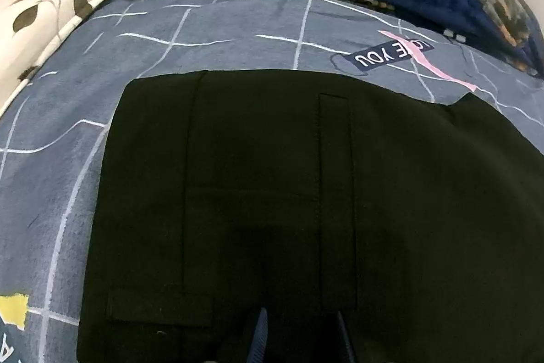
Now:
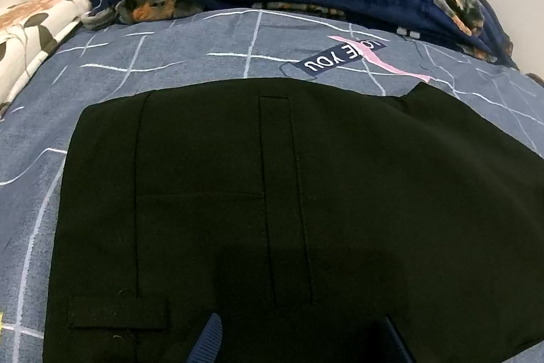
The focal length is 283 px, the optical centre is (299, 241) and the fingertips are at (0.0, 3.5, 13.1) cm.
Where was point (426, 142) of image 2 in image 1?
[474, 158]
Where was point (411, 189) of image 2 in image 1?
[456, 205]
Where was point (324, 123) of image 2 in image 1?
[383, 129]
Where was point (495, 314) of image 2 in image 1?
[514, 333]
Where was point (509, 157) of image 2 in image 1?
[541, 177]
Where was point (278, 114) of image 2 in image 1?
[337, 115]
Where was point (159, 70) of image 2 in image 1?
[204, 47]
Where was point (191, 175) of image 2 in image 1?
[248, 170]
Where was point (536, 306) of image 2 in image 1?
out of view
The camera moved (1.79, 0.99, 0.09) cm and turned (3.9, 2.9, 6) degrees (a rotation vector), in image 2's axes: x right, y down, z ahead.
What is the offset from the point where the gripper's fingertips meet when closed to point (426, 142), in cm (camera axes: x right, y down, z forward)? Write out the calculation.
Match in image 1: (474, 158)
Lens distortion: too large to triangulate
Estimated depth ≈ 16.6 cm
Right of the camera ≈ 8.5 cm
Down from the camera ≈ -6.6 cm
From the fingertips = (right, down, depth) - fingertips = (8.5, -6.6, 16.6) - (0.0, 3.5, 13.1) = (8.5, -10.1, 3.5) cm
Would closing now pinch that exact spot? no
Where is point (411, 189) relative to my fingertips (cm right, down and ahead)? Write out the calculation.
Match in image 1: (456, 205)
Lens distortion: too large to triangulate
Estimated depth ≈ 14.9 cm
Right of the camera ≈ 6.3 cm
Down from the camera ≈ -2.9 cm
From the fingertips = (right, down, depth) - fingertips = (6.3, -2.9, 14.9) - (0.0, 3.5, 13.1) = (6.3, -6.4, 1.8) cm
Would closing now pinch that exact spot? no
